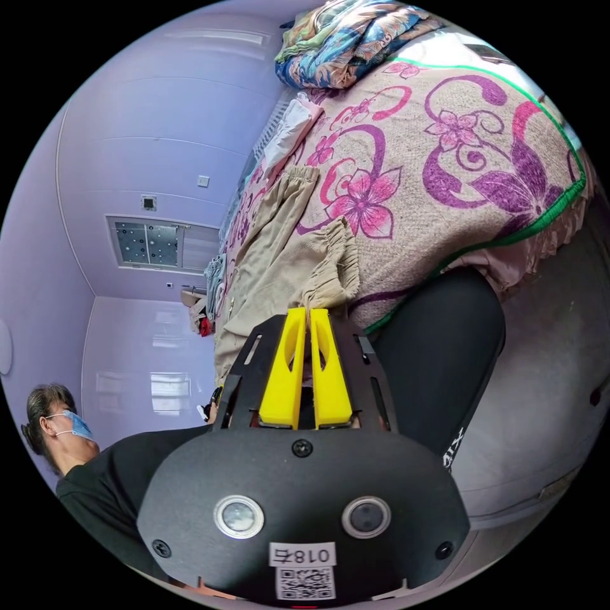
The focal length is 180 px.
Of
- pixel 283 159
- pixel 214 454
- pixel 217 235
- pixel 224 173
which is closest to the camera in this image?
pixel 214 454

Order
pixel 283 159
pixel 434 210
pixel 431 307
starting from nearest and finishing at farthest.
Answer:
pixel 434 210, pixel 431 307, pixel 283 159

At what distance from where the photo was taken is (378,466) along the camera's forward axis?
3.8 centimetres

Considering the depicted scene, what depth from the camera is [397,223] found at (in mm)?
176

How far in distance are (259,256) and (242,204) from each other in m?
0.617

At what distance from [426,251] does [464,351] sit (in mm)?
108

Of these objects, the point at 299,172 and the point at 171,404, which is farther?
the point at 171,404

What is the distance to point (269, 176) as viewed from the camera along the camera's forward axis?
49.7 cm

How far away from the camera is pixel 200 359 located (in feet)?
8.139

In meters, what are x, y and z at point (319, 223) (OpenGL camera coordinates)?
(0.019, 0.148, -0.280)

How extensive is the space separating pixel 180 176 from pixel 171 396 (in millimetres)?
2691

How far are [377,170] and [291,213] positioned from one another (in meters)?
0.205

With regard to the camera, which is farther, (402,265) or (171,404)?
(171,404)

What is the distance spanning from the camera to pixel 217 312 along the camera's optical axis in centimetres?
116.7

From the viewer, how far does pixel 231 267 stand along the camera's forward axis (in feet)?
3.073

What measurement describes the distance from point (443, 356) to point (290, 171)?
0.454 meters

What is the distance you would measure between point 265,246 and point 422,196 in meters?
0.453

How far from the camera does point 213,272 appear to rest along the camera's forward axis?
1.006 meters

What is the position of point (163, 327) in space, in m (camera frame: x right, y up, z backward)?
(-2.322, -0.246, -2.346)

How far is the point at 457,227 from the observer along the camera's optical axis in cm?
12.2

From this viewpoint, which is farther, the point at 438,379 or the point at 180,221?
the point at 180,221

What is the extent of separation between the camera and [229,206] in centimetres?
146.8

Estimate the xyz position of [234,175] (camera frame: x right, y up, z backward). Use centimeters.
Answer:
(-66.1, 122.5, -126.1)
